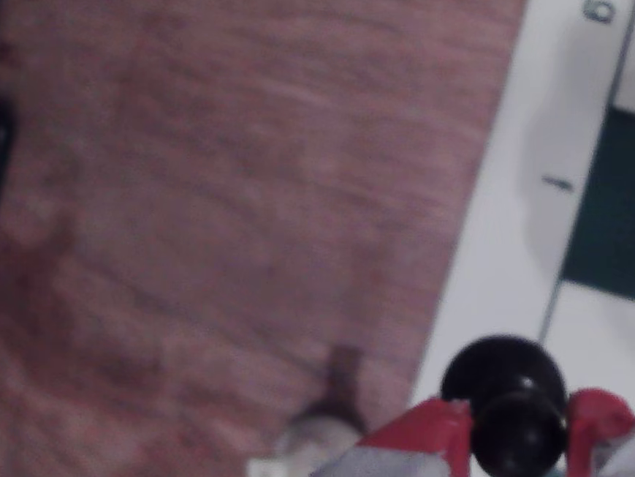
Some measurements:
- Report the depth value at the spot at (x=250, y=445). Measure in cm. Return JSON.
- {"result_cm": 20.2}
- Where along the depth axis is the spot at (x=199, y=331), counting from the camera? Measure in cm. Return JSON.
- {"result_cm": 20.6}
- Give me the depth of the spot at (x=223, y=337). Measure in cm. Return JSON.
- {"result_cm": 20.4}
- Is it the spot at (x=96, y=373) or the spot at (x=497, y=430) that's farther from the camera? Return JSON.
- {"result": "spot at (x=96, y=373)"}
